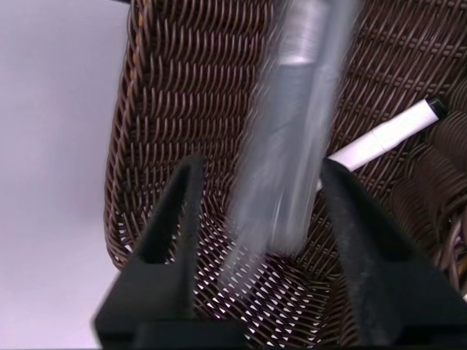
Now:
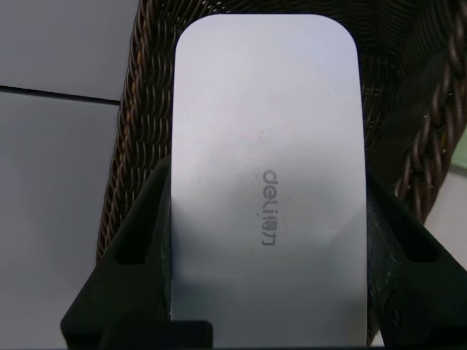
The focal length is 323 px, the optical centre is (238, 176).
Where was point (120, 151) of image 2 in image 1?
[131, 65]
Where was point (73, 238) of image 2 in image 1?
[79, 164]
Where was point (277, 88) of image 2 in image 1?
out of view
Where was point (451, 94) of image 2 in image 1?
moved
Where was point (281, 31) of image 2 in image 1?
out of view
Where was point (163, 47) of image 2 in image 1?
out of view
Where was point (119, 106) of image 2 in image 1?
[130, 4]
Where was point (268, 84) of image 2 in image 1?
out of view
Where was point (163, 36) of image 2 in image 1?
out of view
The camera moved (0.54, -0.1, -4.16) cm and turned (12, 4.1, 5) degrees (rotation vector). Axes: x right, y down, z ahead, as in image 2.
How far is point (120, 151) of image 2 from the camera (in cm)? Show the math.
Match in image 1: (131, 65)
Lens distortion: small
Corrected for the turn = (131, 65) rotated by (-12, -4.1, -5) degrees = (104, 145)
Disparity in x = 104 - 120 = -16 px
Pixels from centre = 104 - 238 = -134 px
Depth = (focal length · move right - pixels from centre · move ahead) / disparity = (323 · 0.54 - (-134) · (-4.16)) / (-16) = (174.42 - 557.44) / (-16) = -383.02 / (-16) = 23.9 cm
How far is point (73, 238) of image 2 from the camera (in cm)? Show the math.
Match in image 1: (79, 164)
Lens distortion: small
Corrected for the turn = (79, 164) rotated by (-12, -4.1, -5) degrees = (48, 249)
Disparity in x = 48 - 73 = -25 px
Pixels from centre = 48 - 238 = -190 px
Depth = (focal length · move right - pixels from centre · move ahead) / disparity = (323 · 0.54 - (-190) · (-4.16)) / (-25) = (174.42 - 790.4) / (-25) = -615.98 / (-25) = 24.6 cm
